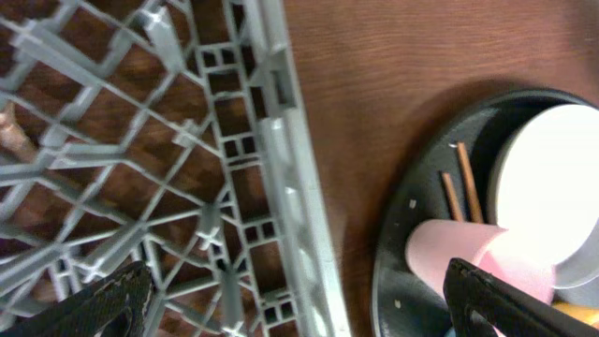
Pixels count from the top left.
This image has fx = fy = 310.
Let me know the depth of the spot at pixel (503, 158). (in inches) 11.5 in
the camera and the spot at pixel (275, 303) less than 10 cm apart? Nope
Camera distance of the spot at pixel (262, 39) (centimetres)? 16.5 cm
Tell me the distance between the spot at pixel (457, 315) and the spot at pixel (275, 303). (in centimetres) 17.8 cm
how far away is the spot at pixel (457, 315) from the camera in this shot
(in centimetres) 8.9 cm
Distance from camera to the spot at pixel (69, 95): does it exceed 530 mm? Nope
